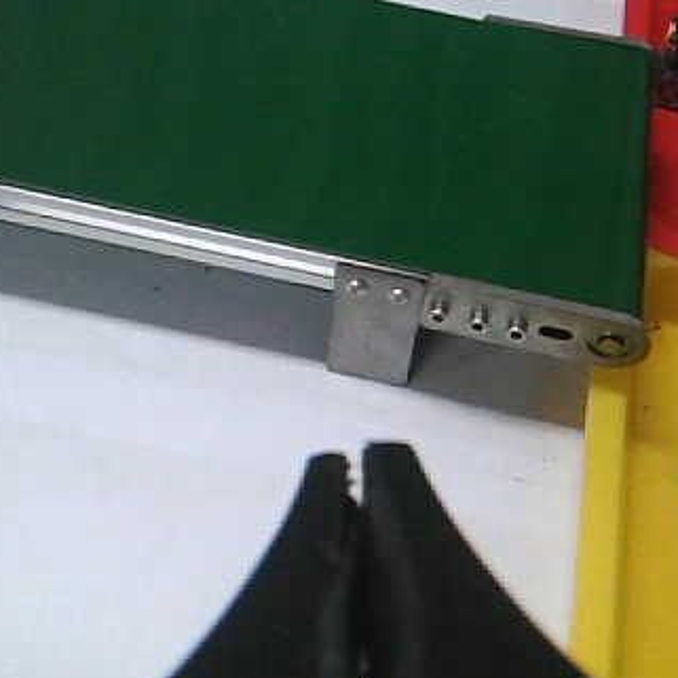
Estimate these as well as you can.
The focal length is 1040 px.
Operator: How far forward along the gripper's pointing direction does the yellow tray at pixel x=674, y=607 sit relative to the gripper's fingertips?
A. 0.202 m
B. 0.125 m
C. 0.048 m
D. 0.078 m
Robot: A. 0.202 m
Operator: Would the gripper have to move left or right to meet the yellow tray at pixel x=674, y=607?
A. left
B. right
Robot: B. right
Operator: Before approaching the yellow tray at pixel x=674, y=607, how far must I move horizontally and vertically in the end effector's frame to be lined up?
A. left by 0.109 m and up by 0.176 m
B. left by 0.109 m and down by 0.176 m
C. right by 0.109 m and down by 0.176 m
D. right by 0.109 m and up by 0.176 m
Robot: C. right by 0.109 m and down by 0.176 m
